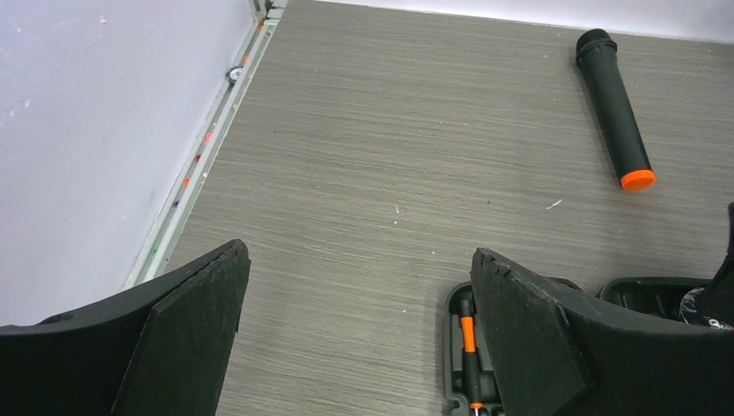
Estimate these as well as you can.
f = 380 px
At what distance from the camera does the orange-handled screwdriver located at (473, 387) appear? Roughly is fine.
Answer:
Approximately 33 cm.
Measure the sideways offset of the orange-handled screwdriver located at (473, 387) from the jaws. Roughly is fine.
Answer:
Close to 10 cm right.
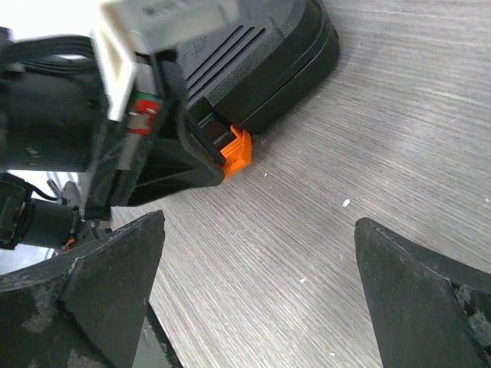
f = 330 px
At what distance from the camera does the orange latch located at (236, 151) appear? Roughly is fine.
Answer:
Approximately 28 cm.
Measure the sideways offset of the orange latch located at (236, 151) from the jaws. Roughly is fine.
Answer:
Close to 2 cm left.
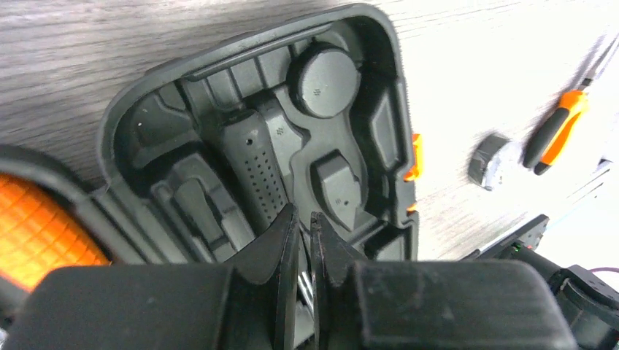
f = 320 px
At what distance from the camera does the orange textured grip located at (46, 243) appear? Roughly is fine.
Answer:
Approximately 11 cm.
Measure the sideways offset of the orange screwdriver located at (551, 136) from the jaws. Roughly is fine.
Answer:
Close to 26 cm right.
